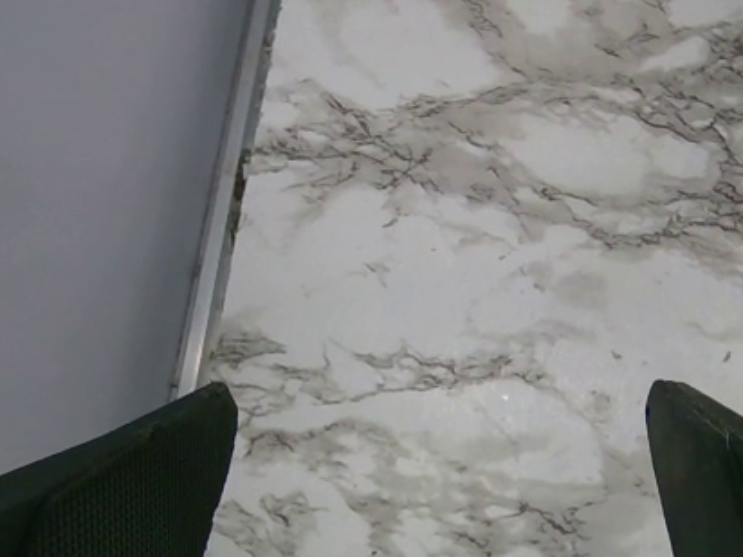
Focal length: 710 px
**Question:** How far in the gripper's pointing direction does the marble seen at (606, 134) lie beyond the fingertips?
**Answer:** Close to 24.6 centimeters.

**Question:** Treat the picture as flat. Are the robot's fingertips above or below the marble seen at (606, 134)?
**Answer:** In the picture, the robot's fingertips are below the marble seen at (606, 134).

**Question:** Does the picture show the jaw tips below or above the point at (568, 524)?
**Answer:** The jaw tips appear above the point at (568, 524) in the picture.

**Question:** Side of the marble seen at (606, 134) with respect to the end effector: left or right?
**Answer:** right

